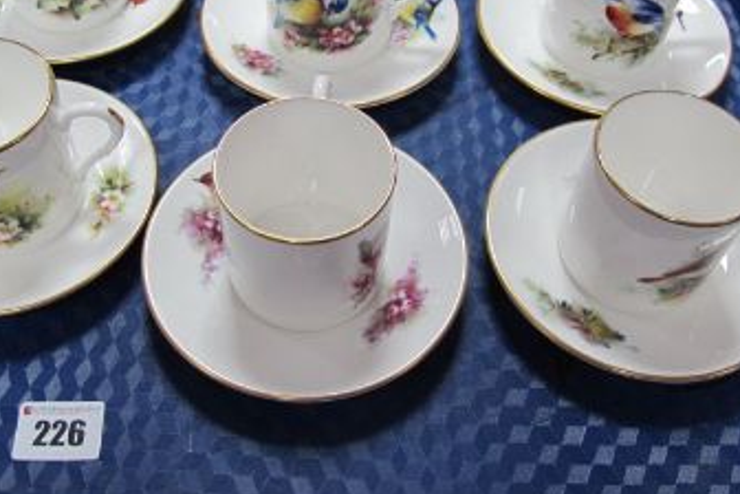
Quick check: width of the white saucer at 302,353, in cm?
13.0

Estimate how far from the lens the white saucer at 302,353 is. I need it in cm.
52.1

